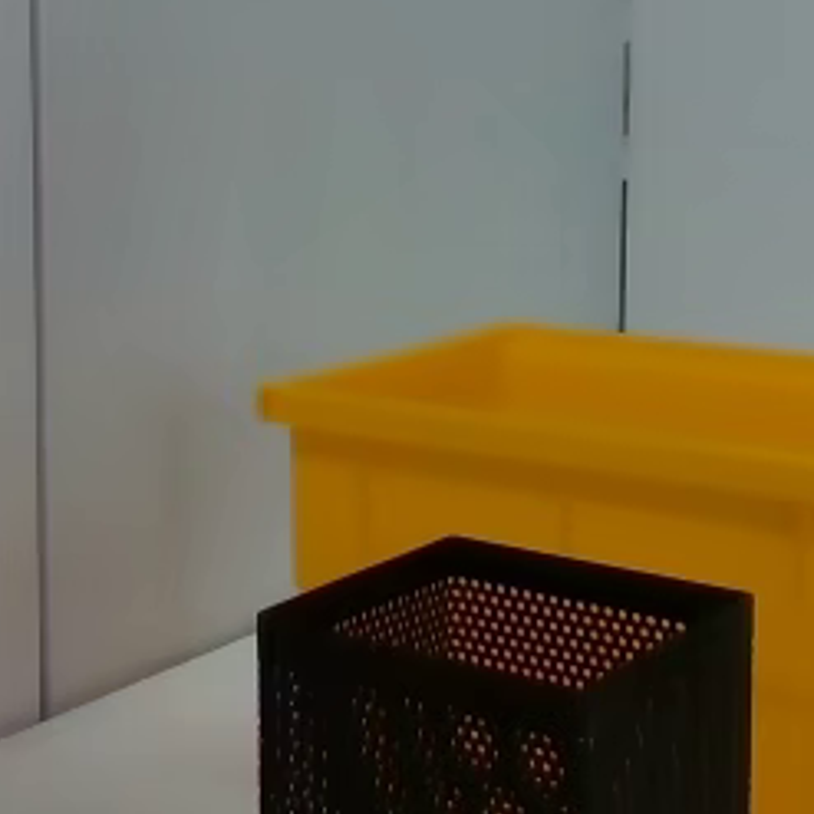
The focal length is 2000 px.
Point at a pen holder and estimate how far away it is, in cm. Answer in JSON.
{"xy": [502, 812], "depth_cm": 35.6}
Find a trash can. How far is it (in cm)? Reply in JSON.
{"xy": [759, 538], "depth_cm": 48.0}
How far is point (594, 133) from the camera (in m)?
0.92
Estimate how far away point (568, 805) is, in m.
0.35
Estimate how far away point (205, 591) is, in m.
0.71
